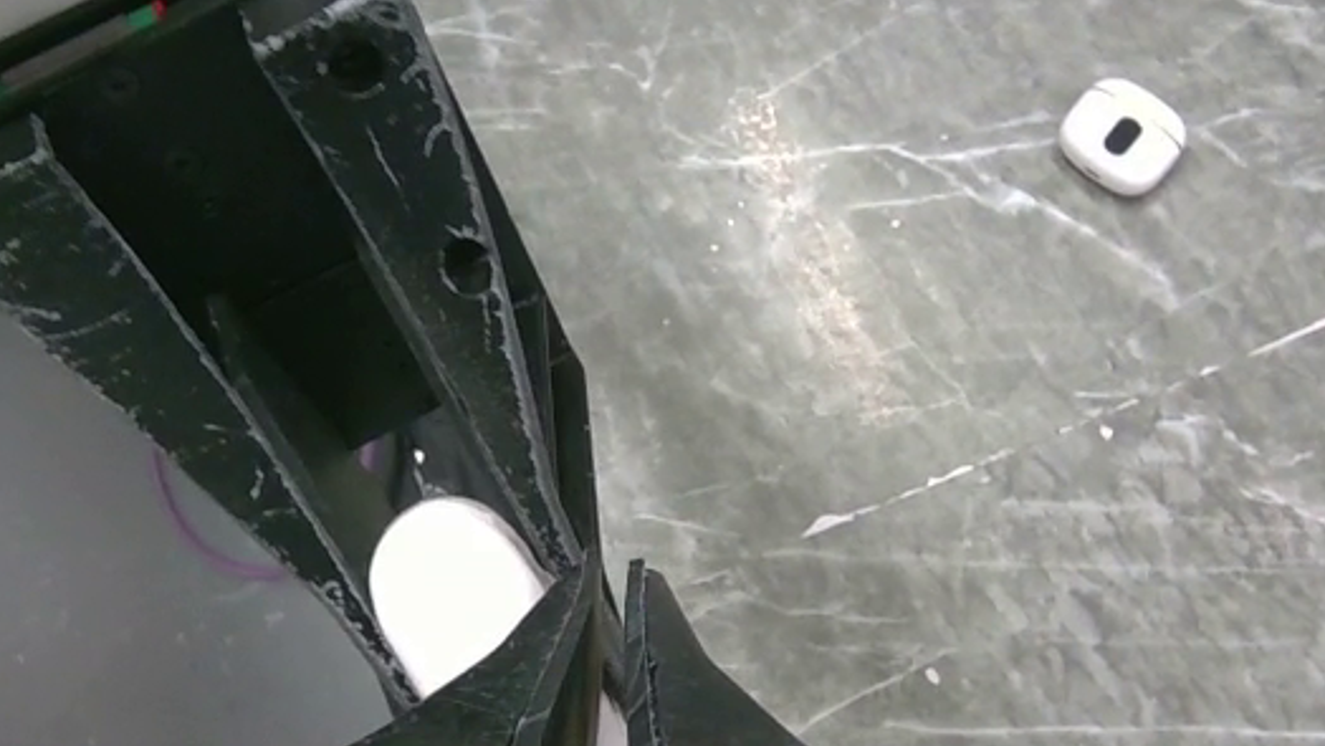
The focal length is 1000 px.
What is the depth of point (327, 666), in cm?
50.2
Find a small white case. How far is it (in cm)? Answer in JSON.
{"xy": [1123, 140], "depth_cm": 46.1}
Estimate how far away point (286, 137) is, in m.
0.154
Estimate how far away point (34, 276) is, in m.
0.138
